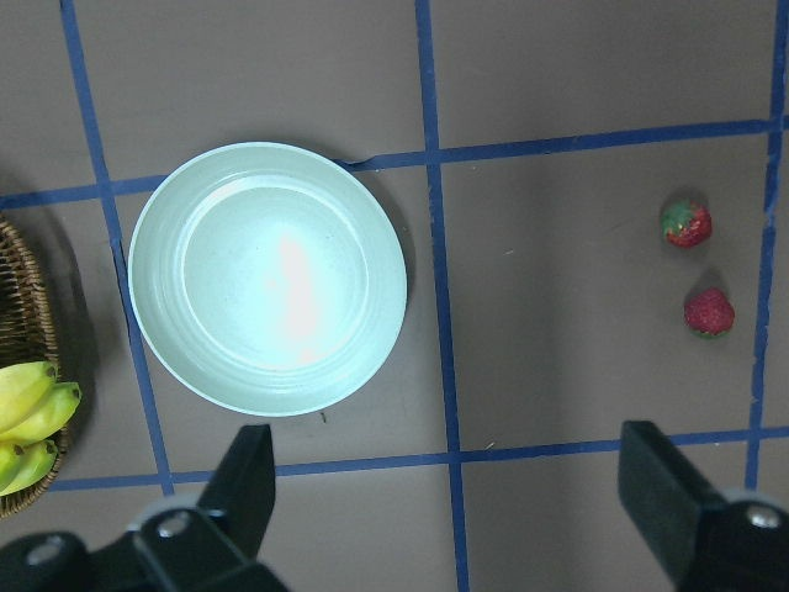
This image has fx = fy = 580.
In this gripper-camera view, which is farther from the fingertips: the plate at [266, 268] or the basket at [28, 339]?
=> basket
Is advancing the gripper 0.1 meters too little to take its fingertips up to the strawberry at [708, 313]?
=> yes
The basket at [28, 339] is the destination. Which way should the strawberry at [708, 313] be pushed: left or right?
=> left
